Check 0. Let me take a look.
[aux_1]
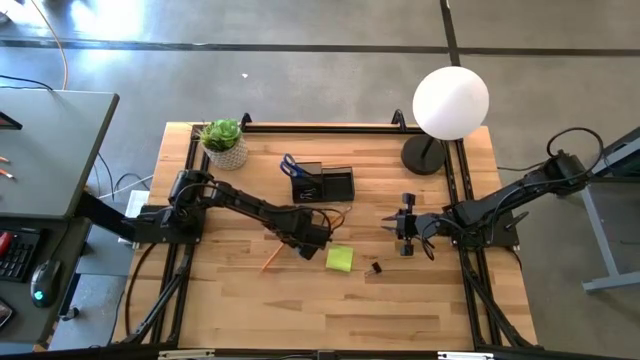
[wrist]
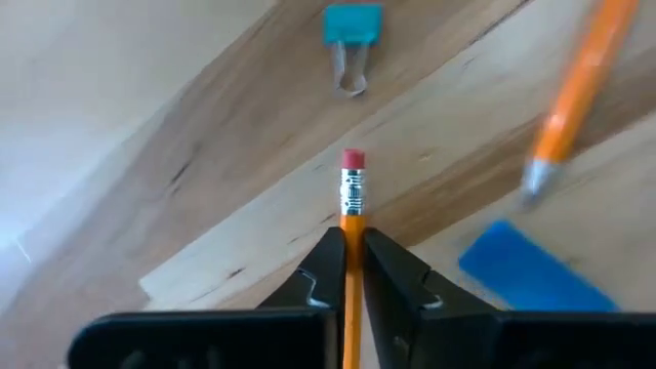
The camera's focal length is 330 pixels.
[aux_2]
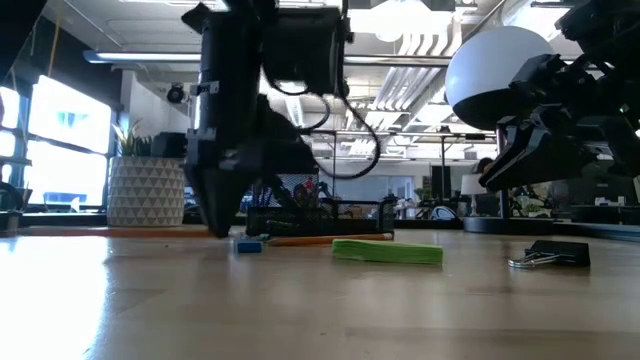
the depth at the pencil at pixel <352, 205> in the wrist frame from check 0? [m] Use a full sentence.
The range from the camera to the pencil at pixel <352, 205> in the wrist frame from check 0 is 0.108 m.
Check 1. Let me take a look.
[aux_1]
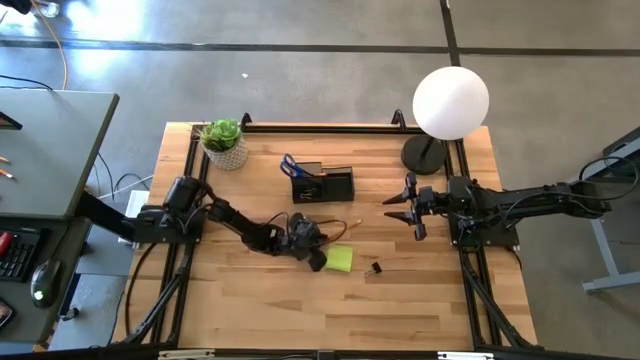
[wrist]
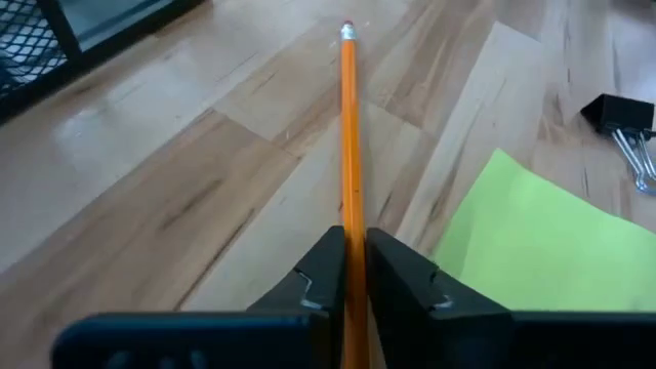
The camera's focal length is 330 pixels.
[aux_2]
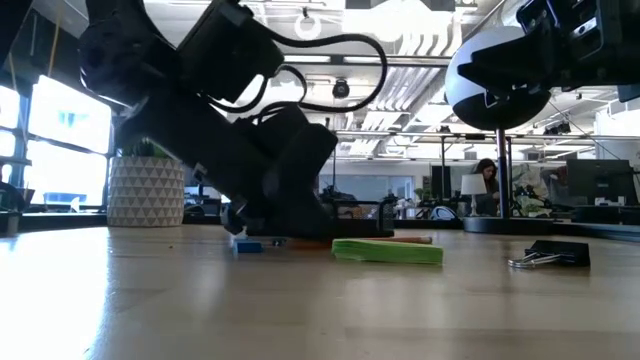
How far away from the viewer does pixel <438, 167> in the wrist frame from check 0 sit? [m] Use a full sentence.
The distance from the camera to pixel <438, 167> in the wrist frame from check 0 comes out to 0.111 m.
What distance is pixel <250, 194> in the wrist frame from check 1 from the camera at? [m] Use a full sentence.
From the look of it, pixel <250, 194> in the wrist frame from check 1 is 0.099 m from the camera.
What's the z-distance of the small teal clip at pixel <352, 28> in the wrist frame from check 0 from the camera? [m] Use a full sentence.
The distance from the camera to the small teal clip at pixel <352, 28> in the wrist frame from check 0 is 0.102 m.
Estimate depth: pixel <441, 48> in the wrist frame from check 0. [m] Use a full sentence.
The picture puts pixel <441, 48> in the wrist frame from check 0 at a depth of 0.103 m.
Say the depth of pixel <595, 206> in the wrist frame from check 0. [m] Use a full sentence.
Pixel <595, 206> in the wrist frame from check 0 is at a depth of 0.108 m.
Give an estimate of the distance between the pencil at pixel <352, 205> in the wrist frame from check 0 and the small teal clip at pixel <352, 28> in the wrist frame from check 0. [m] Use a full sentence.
The distance from the pencil at pixel <352, 205> in the wrist frame from check 0 to the small teal clip at pixel <352, 28> in the wrist frame from check 0 is 0.055 m.
